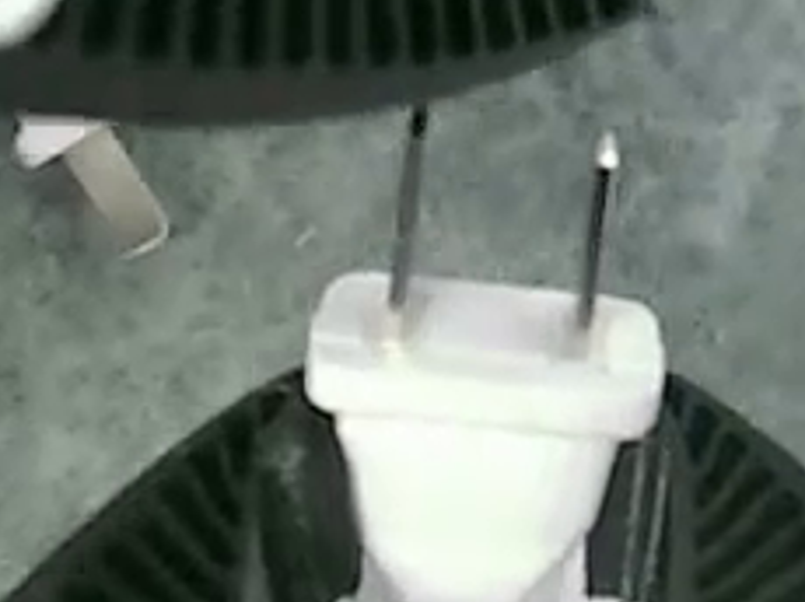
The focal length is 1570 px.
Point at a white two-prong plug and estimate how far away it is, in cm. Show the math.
Location: (488, 404)
Edge pixels: (309, 372), (601, 507)
Apparent size = √((601 − 309)² + (507 − 372)²) = 322 px
True size ≈ 2.5 cm
Depth = focal length × true size / apparent size = 1570 × 2.5 / 322 = 12.2 cm
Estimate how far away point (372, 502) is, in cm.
12.3
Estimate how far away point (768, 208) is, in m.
0.231
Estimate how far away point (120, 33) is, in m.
0.083
